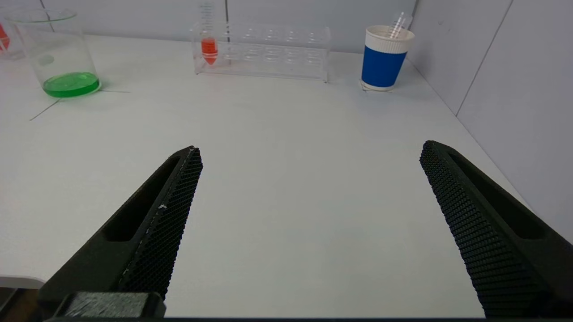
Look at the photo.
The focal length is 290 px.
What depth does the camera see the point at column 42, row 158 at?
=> 32.2cm, roughly.
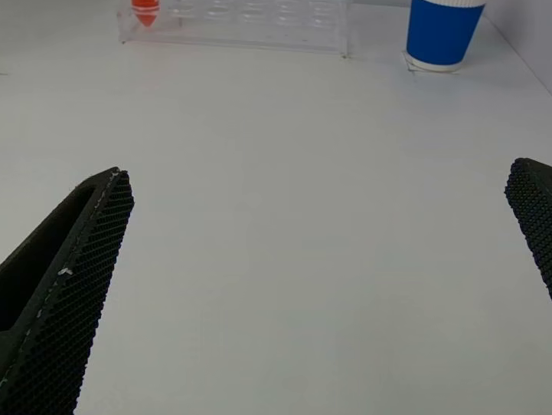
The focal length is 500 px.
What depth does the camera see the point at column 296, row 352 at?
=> 24.5cm, roughly.
